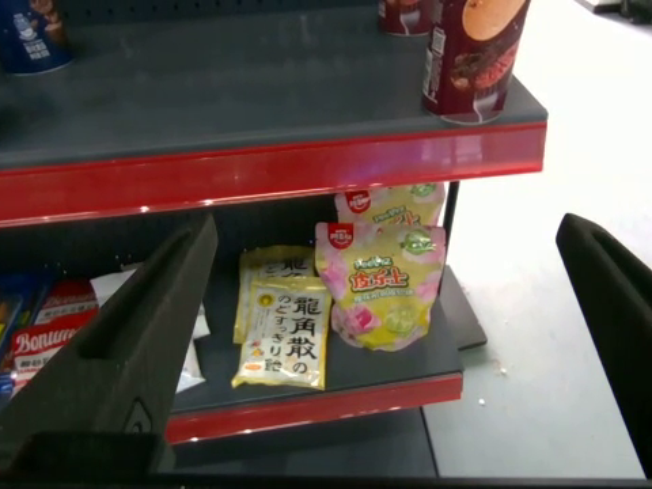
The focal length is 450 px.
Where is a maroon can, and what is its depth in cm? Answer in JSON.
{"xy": [477, 25], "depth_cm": 30.4}
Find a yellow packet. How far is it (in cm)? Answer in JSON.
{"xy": [284, 348], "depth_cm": 68.2}
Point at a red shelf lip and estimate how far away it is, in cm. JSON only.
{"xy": [151, 184], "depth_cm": 33.3}
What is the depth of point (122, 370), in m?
0.075
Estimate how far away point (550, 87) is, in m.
2.169
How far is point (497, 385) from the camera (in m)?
1.218
